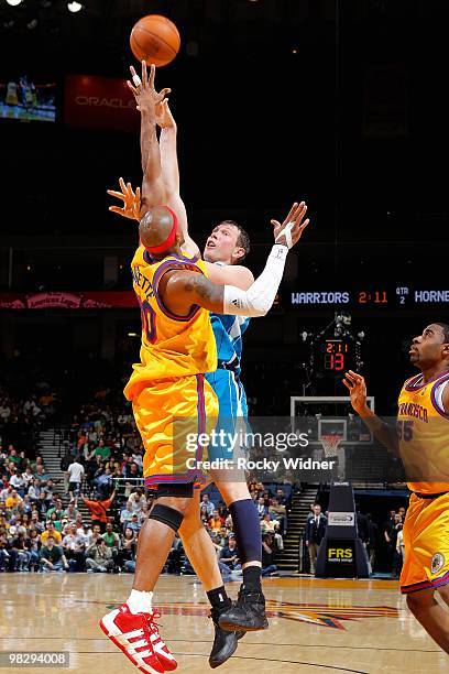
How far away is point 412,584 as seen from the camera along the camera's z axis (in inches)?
239

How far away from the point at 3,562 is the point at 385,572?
729cm

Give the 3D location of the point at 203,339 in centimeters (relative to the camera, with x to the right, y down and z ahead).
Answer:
(-11, 1, 496)

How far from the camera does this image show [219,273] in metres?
5.30

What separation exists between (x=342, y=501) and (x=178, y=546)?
3139 mm

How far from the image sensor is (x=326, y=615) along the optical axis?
35.5 ft

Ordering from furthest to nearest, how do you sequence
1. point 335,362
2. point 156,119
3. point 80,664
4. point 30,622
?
point 335,362 > point 30,622 > point 80,664 > point 156,119

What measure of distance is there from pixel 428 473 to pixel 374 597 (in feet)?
25.5

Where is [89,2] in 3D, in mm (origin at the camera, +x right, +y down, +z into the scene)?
(-3468, -8593, 24734)

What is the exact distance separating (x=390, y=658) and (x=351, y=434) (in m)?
12.3

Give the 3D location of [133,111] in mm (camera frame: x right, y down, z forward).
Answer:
(-2545, -6309, 26953)

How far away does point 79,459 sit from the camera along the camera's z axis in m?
22.8

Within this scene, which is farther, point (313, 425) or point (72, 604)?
point (313, 425)

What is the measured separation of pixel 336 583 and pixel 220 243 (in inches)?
451

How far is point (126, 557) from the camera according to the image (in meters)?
18.0

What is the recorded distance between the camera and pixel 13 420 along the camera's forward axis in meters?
25.8

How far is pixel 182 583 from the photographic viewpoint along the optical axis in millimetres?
15422

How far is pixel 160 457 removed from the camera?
15.8 feet

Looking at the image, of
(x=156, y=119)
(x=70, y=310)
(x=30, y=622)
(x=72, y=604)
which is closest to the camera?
(x=156, y=119)

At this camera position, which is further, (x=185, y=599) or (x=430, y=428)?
(x=185, y=599)

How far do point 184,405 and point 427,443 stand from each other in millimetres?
2214

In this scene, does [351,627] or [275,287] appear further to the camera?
[351,627]

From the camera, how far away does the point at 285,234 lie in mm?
5109
